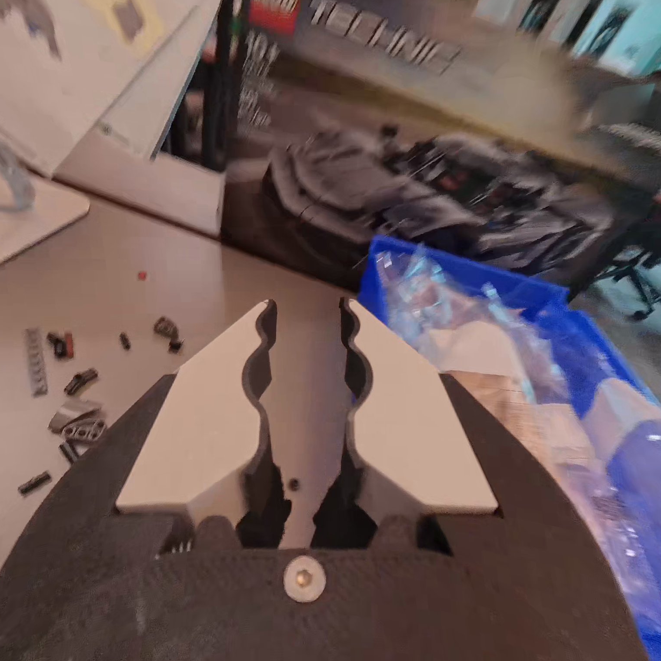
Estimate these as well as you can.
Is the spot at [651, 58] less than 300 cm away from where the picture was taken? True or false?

false

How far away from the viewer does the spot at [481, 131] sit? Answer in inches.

12.2 in

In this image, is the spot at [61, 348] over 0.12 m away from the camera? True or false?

true

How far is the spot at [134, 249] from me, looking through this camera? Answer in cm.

37.5 cm

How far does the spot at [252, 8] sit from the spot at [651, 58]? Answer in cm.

693.2 cm

